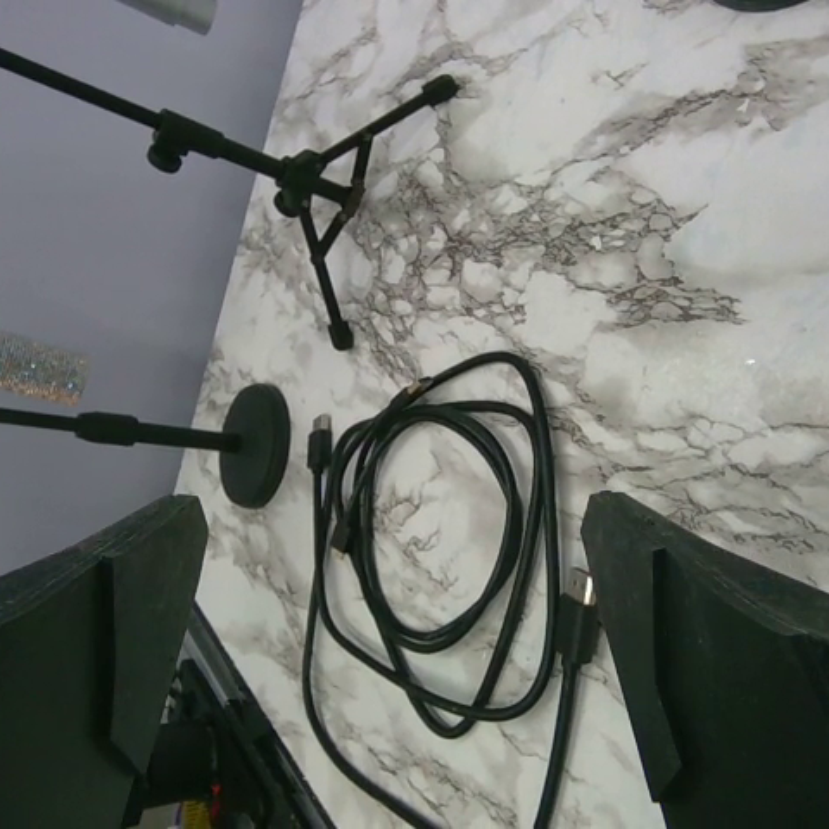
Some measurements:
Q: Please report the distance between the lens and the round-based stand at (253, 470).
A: 572 millimeters, roughly.
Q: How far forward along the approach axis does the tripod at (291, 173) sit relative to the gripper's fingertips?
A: 352 millimeters.
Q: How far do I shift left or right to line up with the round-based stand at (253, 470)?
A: Roughly 134 millimeters left.
